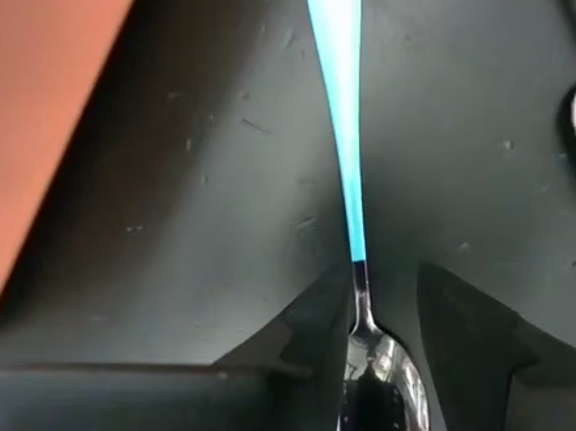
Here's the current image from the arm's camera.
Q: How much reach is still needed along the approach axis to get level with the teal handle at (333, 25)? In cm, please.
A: 5.2 cm
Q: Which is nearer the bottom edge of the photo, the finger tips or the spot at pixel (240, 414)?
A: The spot at pixel (240, 414)
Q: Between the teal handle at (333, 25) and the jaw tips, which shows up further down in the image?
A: The jaw tips
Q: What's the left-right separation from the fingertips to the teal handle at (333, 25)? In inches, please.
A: Left by 0.5 in
